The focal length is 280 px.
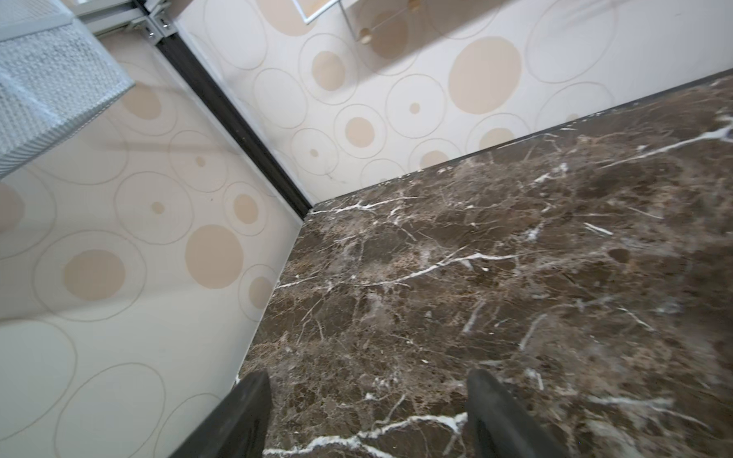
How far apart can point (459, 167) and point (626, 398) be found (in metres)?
0.342

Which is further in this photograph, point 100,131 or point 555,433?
point 100,131

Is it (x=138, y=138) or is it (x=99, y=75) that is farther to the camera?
(x=138, y=138)

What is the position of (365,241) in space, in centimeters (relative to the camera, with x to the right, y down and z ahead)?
(-0.1, 1.9, 46.6)

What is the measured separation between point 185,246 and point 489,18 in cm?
55.0

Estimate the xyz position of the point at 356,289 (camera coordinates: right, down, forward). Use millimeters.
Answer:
(-14, 83, 404)

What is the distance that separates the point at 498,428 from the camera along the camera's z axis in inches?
2.92

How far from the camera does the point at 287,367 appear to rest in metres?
0.374

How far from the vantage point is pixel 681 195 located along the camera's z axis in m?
0.274

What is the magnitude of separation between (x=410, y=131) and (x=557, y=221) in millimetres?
282

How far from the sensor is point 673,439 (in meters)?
0.180

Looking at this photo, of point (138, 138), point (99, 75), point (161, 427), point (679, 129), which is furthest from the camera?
point (138, 138)

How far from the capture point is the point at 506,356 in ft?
0.849

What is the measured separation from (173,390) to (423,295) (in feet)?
1.200

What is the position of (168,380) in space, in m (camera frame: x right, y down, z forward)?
(-0.273, 0.195, 0.381)

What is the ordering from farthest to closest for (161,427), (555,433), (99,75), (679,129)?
(161,427)
(679,129)
(99,75)
(555,433)

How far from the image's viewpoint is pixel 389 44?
0.425 m

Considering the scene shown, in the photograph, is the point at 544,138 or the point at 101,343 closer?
the point at 101,343

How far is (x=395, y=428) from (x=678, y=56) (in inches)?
22.14

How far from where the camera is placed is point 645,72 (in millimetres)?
385

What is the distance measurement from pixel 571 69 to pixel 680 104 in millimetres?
131

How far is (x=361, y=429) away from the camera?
27.9 cm

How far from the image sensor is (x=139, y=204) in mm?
394
